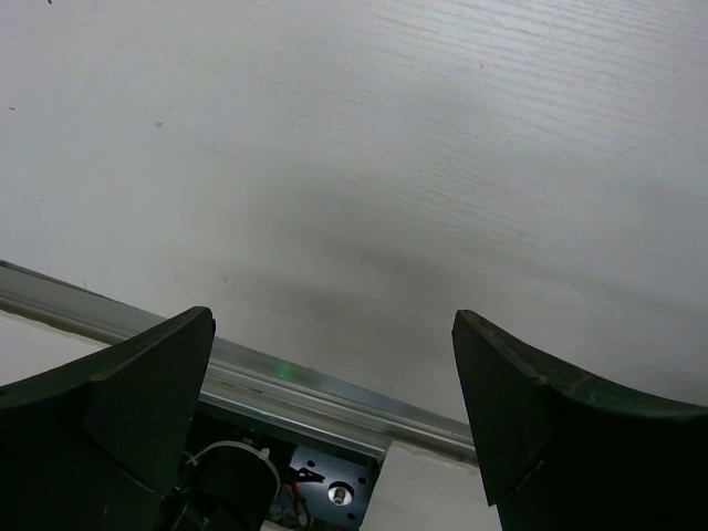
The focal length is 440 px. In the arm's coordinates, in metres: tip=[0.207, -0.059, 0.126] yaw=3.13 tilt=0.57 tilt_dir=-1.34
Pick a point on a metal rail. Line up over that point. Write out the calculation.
Metal rail: pixel (249, 382)
Where the gripper would land: (369, 232)
Offset right in the picture: about -0.095 m
Offset up in the picture: about -0.130 m
Picture right, in the arm's axes = (cos(yaw), sin(yaw)) = (cos(3.13), sin(3.13)) = (-1.000, 0.012)
Picture up, in the arm's axes = (-sin(yaw), cos(yaw)) = (-0.012, -1.000)
Move = offset right * picture right + offset up * picture up = -0.095 * (-1.000, 0.012) + (-0.130) * (-0.012, -1.000) = (0.097, 0.129) m
Goal = tip + move = (0.207, -0.059) + (0.097, 0.129) = (0.304, 0.070) m
Length of the move = sqrt(0.097^2 + 0.129^2) = 0.161 m
Lined up to begin with (within 0.02 m)? 0.161 >= 0.02, so no
